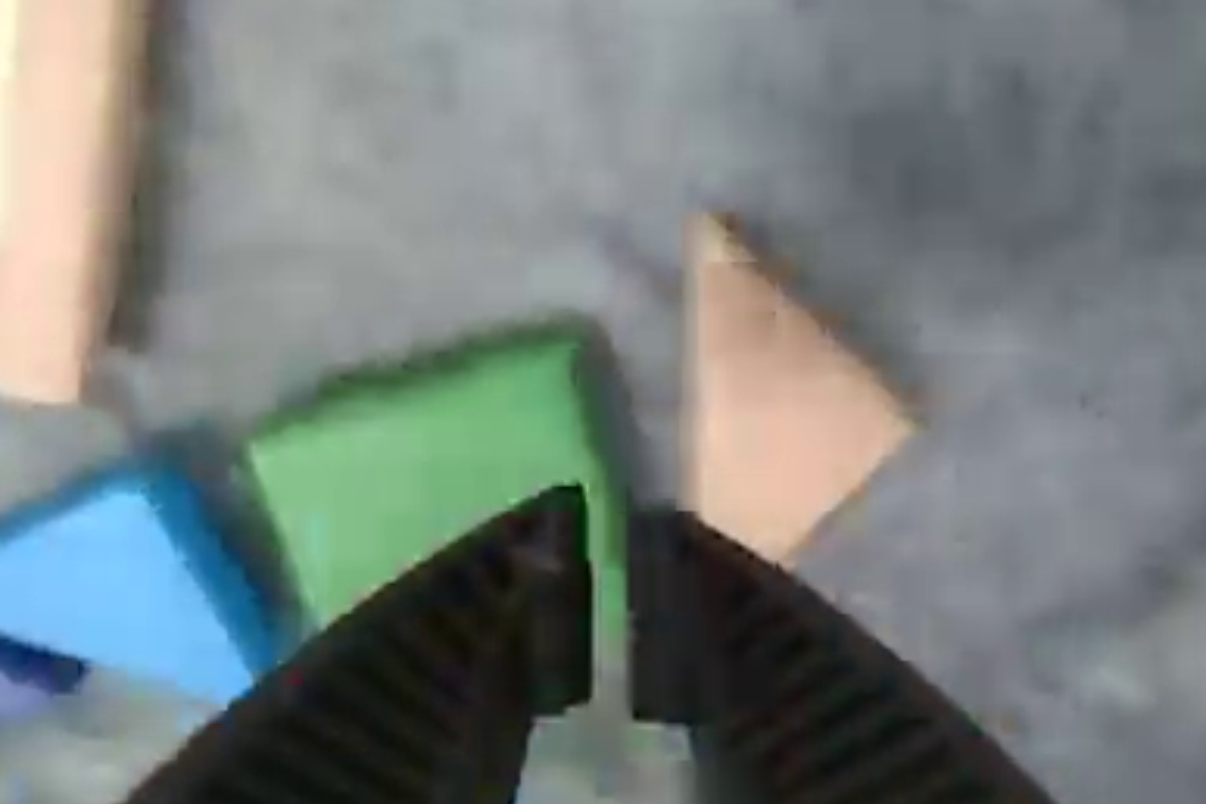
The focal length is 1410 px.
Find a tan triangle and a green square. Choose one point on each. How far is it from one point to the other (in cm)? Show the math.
Tan triangle: pixel (768, 387), depth ≈ 15.4 cm
Green square: pixel (425, 465), depth ≈ 15.2 cm
Difference in the image plane ≈ 3.8 cm
Depth difference = 15.4 − 15.2 = 0.2 cm
Total distance = √(difference in the image plane² + depth difference²) = √(3.8² + 0.2²) = 3.8 cm
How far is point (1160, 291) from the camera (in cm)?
15.5
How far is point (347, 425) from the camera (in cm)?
15.0
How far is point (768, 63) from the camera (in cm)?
14.6
